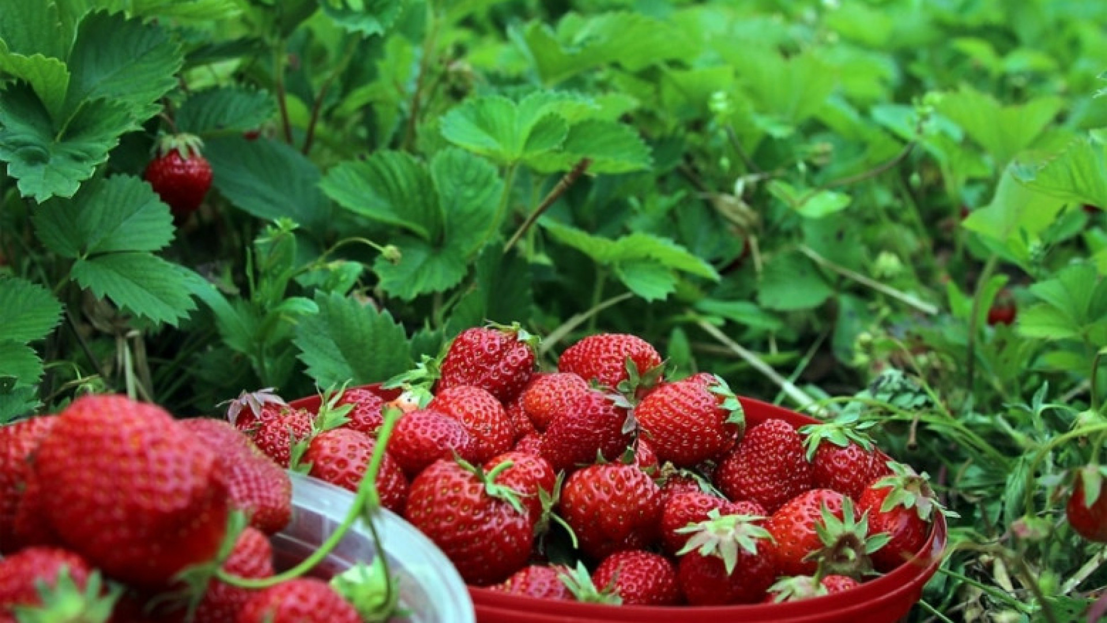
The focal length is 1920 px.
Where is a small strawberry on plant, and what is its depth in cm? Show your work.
Position in the image: (180, 174)
Edges: (175, 134), (184, 221)
Size in the image = sqrt((184 - 175)^2 + (221 - 134)^2) = 87 px
Actual size: about 3.2 cm
Depth = focal length * actual size / size in the image = 1920 * 3.2 / 87 = 70.6 cm
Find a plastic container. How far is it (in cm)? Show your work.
Position in the image: (357, 545)
Edges: (292, 508), (471, 605)
Size in the image = sqrt((471 - 292)^2 + (605 - 508)^2) = 204 px
Actual size: about 5.3 cm
Depth = focal length * actual size / size in the image = 1920 * 5.3 / 204 = 49.9 cm
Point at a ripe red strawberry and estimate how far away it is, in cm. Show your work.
Position in the image: (132, 489)
Edges: (59, 420), (205, 560)
Size in the image = sqrt((205 - 59)^2 + (560 - 420)^2) = 202 px
Actual size: about 4.8 cm
Depth = focal length * actual size / size in the image = 1920 * 4.8 / 202 = 45.6 cm
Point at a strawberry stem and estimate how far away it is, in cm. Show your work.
Position in the image: (351, 518)
Edges: (267, 586), (402, 411)
Size in the image = sqrt((402 - 267)^2 + (586 - 411)^2) = 221 px
Actual size: about 5.3 cm
Depth = focal length * actual size / size in the image = 1920 * 5.3 / 221 = 46.0 cm
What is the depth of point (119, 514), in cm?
44.6
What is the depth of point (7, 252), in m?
0.722
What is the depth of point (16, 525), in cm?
47.6
